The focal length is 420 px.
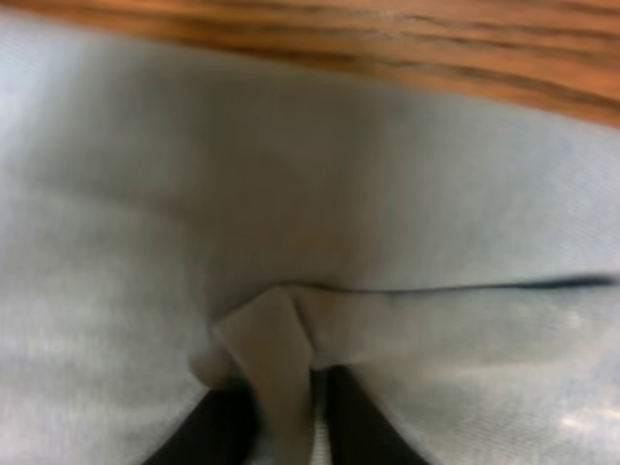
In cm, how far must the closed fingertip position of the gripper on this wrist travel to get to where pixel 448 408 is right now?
3.8

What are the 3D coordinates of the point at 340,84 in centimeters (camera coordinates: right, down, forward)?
(0.6, -2.9, 8.2)

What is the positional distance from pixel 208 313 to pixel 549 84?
8.5cm

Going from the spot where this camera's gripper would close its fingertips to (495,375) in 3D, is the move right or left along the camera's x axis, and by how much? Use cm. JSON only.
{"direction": "right", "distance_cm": 4.7}

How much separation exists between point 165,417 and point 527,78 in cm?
11.3

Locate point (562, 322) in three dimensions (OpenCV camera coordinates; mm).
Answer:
(54, 19, 92)

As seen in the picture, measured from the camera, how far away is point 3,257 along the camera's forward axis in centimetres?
9.1

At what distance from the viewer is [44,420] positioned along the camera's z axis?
102mm

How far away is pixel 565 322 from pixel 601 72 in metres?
0.051

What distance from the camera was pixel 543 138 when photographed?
84 mm

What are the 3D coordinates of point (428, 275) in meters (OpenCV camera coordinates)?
(0.025, 0.009, 0.090)

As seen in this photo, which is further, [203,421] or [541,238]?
[541,238]

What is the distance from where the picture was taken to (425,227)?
0.288ft

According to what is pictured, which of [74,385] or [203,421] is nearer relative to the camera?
[203,421]

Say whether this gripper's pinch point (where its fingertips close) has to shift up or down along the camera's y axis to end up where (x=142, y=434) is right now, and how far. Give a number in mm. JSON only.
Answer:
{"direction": "down", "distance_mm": 18}

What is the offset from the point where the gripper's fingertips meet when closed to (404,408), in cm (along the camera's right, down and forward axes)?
(2.8, 0.6, 0.3)

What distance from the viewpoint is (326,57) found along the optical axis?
82mm

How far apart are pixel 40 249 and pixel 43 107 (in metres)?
0.031

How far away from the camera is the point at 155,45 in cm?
7.9

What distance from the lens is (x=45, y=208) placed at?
8.7cm

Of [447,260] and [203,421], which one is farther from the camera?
[447,260]

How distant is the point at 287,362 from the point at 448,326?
1.40 inches

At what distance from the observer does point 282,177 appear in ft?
0.282

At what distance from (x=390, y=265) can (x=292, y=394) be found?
0.035 meters

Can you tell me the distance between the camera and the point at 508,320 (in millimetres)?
92
